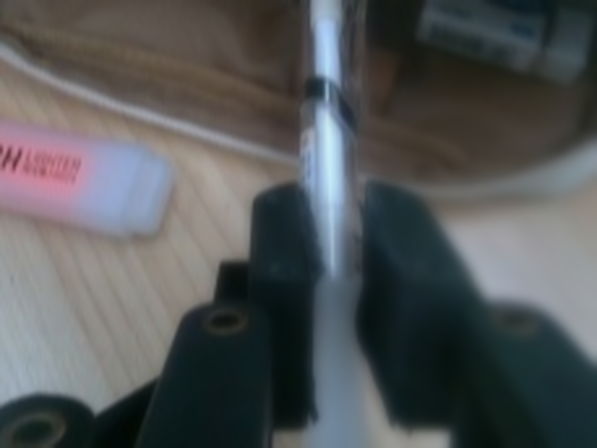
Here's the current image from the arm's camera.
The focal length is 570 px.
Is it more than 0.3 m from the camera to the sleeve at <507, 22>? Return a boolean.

false

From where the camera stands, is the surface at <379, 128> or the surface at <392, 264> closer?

the surface at <392, 264>

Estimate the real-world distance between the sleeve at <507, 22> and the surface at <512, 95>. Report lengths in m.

roughly 0.019 m

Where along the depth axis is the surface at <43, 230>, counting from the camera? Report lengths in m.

roughly 0.156 m

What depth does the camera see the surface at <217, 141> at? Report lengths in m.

roughly 0.156 m

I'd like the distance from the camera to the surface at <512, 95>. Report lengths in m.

roughly 0.149 m

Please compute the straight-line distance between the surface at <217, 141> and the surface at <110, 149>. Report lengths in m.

roughly 0.029 m

